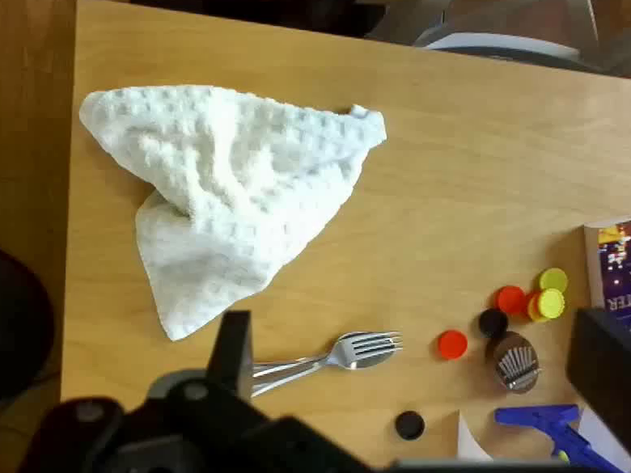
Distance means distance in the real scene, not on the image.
dist the spot at [23, 139] to the spot at [441, 293] ... 40.0 inches
more distant of the spot at [501, 48] / the spot at [441, 293] ... the spot at [501, 48]
measured depth of the spot at [319, 281] ... 23.8 inches
farther from viewpoint the spot at [538, 374] vs the spot at [23, 139] ... the spot at [23, 139]
the spot at [503, 51] depth (from camera) ... 31.3 inches
distance from camera to the spot at [230, 52] ... 21.8 inches
